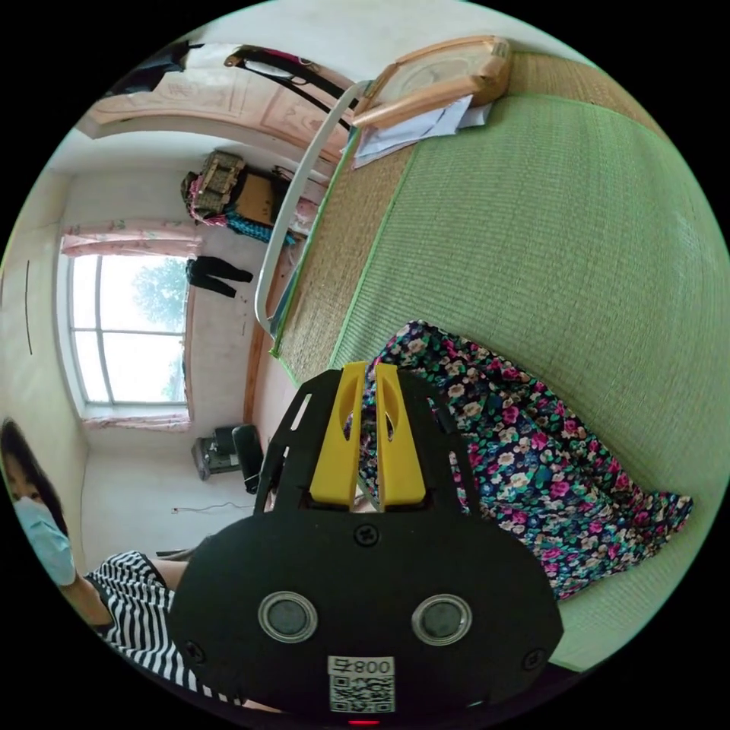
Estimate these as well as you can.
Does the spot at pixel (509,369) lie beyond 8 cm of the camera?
yep
